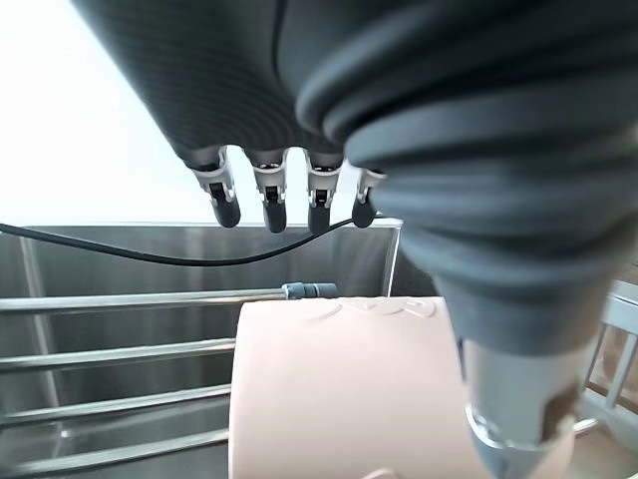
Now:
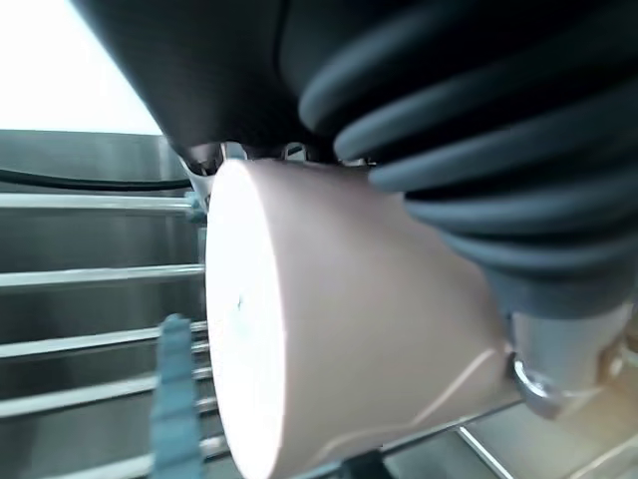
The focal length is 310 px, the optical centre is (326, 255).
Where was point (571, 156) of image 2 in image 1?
on the gripper
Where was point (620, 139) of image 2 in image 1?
on the gripper
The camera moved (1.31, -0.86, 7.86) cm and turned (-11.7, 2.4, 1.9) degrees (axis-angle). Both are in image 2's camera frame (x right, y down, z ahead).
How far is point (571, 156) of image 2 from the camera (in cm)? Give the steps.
Same point in image 1: it moves with the camera, so can't triangulate
Depth by eye ≈ 5.0 cm
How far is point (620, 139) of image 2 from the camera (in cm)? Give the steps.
Same point in image 1: it moves with the camera, so can't triangulate
Depth by eye ≈ 4.6 cm
